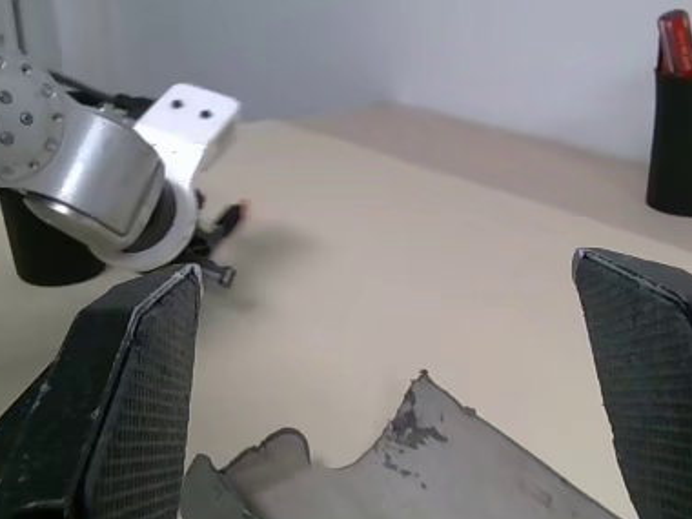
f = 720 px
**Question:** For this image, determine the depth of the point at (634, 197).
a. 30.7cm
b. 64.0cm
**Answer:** b.

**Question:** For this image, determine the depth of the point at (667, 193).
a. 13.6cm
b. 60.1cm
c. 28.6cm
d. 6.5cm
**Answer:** b.

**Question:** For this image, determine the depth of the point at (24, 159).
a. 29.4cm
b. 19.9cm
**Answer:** a.

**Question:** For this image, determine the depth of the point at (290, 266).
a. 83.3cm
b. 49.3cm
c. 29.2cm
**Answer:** b.

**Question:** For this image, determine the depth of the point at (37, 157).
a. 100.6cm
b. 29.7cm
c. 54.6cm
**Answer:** b.

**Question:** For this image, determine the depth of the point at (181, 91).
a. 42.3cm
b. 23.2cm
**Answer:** a.

